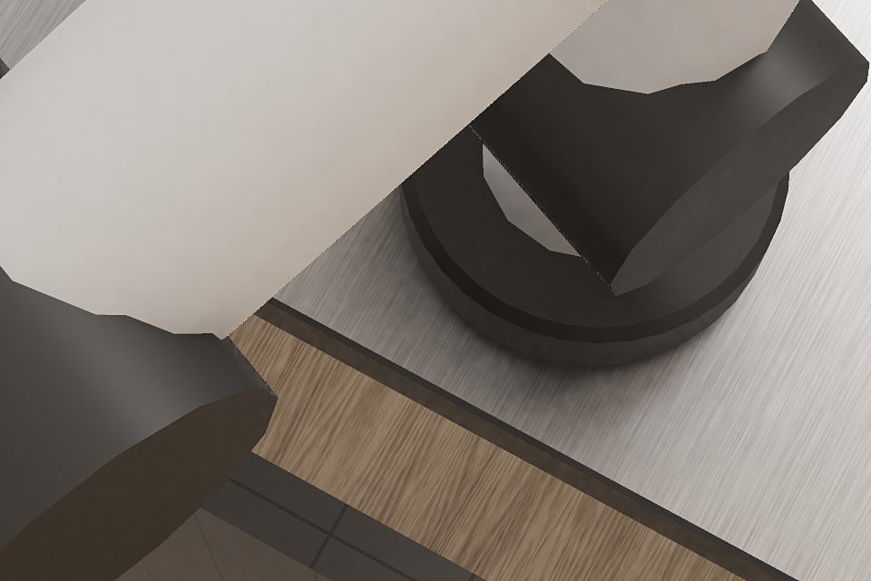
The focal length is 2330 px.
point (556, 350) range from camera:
735 millimetres
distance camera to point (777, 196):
733 millimetres
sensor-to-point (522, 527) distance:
1427 millimetres
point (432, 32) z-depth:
455 millimetres
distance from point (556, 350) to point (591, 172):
129 millimetres
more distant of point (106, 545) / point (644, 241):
point (644, 241)
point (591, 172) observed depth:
617 millimetres
